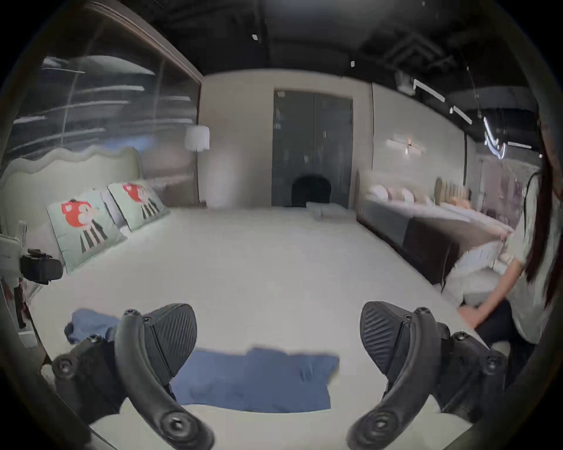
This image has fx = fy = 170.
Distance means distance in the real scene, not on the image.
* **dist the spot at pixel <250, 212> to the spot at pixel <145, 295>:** 1.0 metres
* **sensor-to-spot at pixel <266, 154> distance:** 2.7 metres
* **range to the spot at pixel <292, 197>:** 2.0 metres
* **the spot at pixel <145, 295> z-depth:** 0.3 metres
